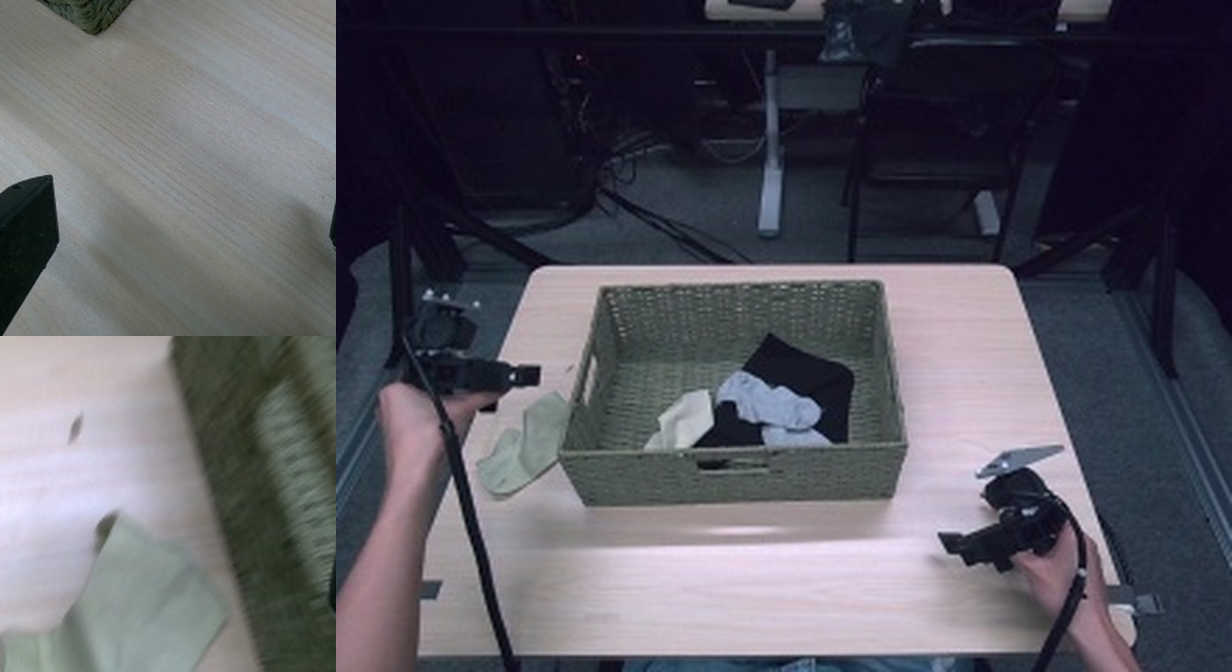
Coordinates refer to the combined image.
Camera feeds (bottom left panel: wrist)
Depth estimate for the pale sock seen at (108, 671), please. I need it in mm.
214
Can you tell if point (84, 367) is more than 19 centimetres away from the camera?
yes
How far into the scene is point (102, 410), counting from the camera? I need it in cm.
27.4
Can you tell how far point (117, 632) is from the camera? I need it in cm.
21.9
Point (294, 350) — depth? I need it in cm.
16.6
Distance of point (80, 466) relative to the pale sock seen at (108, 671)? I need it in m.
0.111
